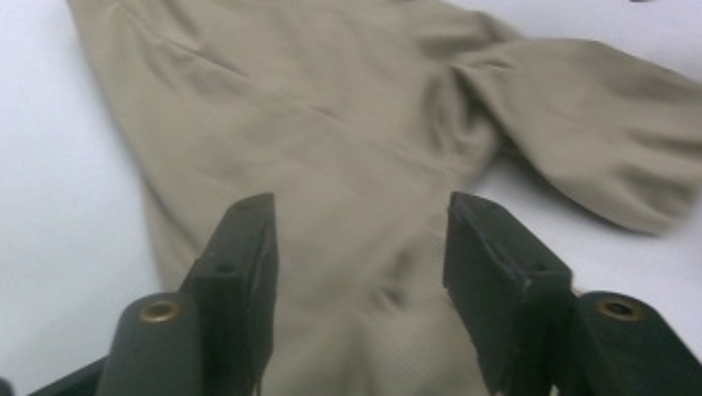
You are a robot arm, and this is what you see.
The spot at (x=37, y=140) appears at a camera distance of 202 mm.
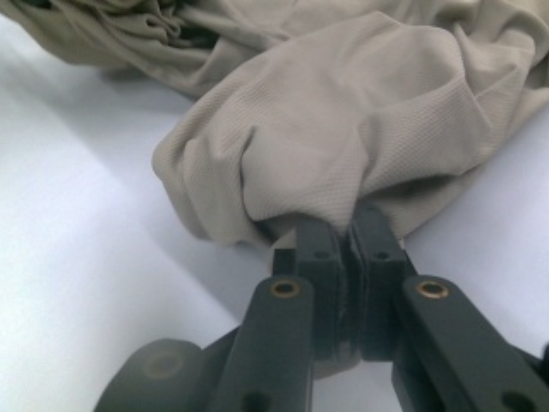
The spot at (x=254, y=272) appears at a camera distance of 162 mm.
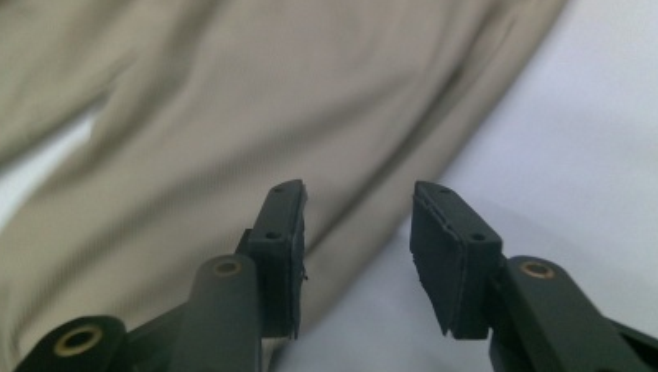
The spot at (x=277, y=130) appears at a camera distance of 154 mm.
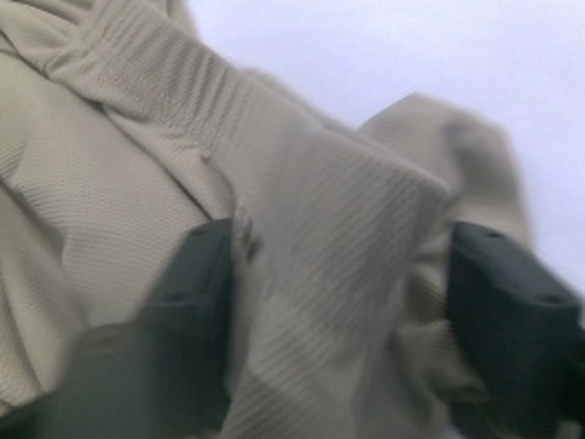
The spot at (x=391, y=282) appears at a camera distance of 88 mm.
